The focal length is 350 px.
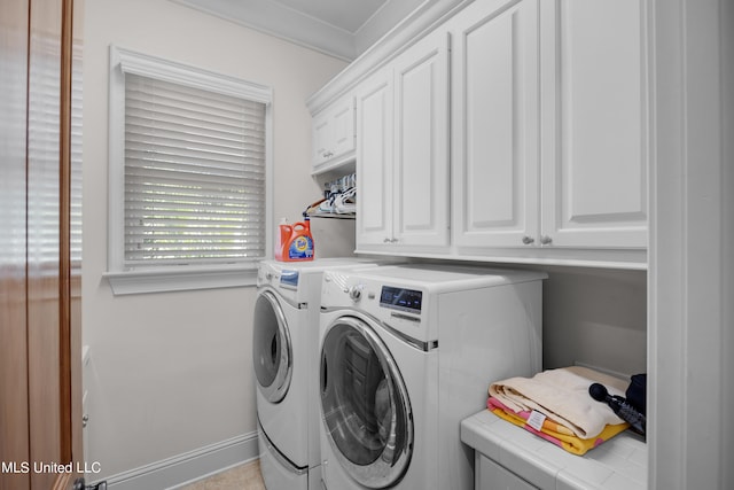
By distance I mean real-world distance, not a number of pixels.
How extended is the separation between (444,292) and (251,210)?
160 cm

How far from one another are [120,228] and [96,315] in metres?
0.46

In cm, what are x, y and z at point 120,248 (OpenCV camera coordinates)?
(-131, 2, 186)

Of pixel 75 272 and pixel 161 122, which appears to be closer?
pixel 75 272

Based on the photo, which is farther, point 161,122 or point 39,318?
point 161,122

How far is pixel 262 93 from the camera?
228cm

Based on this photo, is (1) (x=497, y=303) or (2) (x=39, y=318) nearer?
(2) (x=39, y=318)

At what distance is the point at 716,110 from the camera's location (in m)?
0.39

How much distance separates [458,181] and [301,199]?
137 centimetres

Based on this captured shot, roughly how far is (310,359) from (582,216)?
120cm

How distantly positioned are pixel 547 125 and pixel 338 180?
154 cm

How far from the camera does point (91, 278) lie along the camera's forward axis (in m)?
1.80

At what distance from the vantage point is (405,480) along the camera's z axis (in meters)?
1.08

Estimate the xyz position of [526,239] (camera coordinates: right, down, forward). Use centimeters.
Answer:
(53, -2, 115)

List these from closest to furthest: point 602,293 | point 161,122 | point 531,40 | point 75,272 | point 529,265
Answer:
point 75,272 < point 531,40 < point 602,293 < point 529,265 < point 161,122

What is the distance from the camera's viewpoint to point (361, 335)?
4.22ft

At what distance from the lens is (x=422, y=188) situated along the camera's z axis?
156 cm

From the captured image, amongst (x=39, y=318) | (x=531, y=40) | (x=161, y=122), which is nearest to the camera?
(x=39, y=318)

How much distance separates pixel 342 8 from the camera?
7.77ft

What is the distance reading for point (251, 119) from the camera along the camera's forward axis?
228 centimetres

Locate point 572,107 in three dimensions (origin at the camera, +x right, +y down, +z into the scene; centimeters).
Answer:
(60, -40, 102)

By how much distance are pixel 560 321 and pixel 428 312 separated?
785mm

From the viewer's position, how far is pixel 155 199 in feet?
6.46
